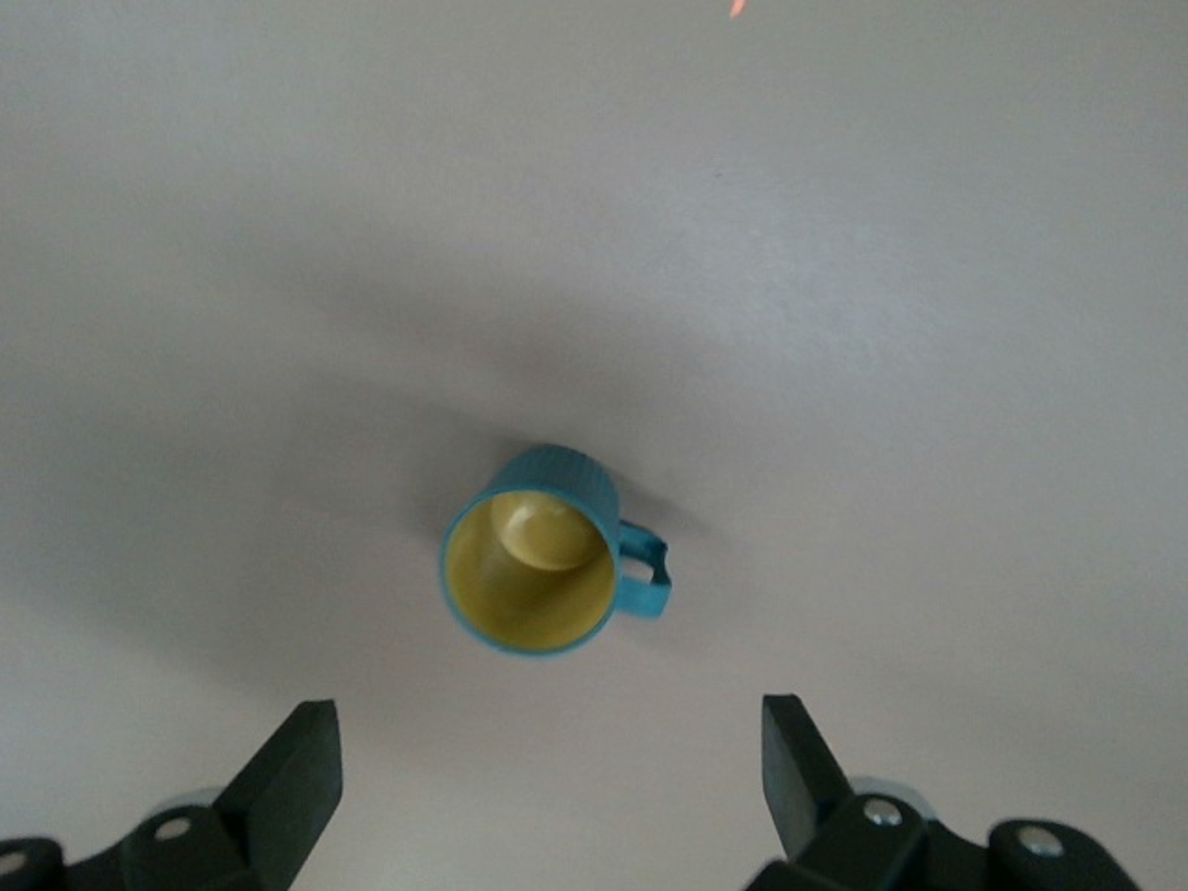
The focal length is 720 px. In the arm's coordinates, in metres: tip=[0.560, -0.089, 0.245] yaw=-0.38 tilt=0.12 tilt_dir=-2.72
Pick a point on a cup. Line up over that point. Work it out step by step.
Cup: at (533, 576)
Where the gripper would land: (611, 467)
Error right in the image ≈ -0.044 m
Error up in the image ≈ -0.061 m
Image right, in the arm's axes = (cos(yaw), sin(yaw)) = (cos(-0.38), sin(-0.38)) = (0.929, -0.371)
Image up, in the arm's axes = (-sin(yaw), cos(yaw)) = (0.371, 0.929)
Move = error right * image right + error up * image up = -0.044 * (0.929, -0.371) + (-0.061) * (0.371, 0.929) = (-0.064, -0.040) m
New position = tip + move = (0.560, -0.089) + (-0.064, -0.040) = (0.496, -0.129) m
Distance to move = sqrt((-0.064)^2 + (-0.040)^2) = 0.075 m
Lined up before moving (within 0.02 m)? 0.075 >= 0.02, so no
